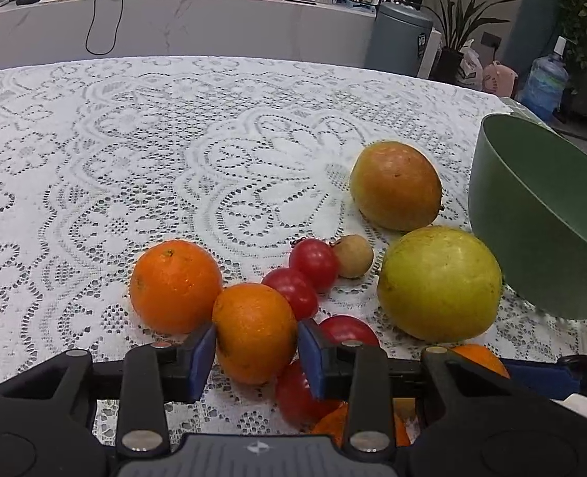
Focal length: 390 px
nearer of the tangerine near column 254, row 331 and the worktop near column 47, row 160: the tangerine
the surface at column 519, row 149 distance from lens: 13 in
camera range to the surface at column 347, row 107: 17 in
distance camera to the surface at column 262, row 22: 58 in
farther from viewpoint the surface at column 516, row 236 vs the surface at column 338, row 28: the surface at column 338, row 28
the surface at column 0, row 335 z distance from camera: 6 in
camera depth of the surface at column 208, row 33: 57 in
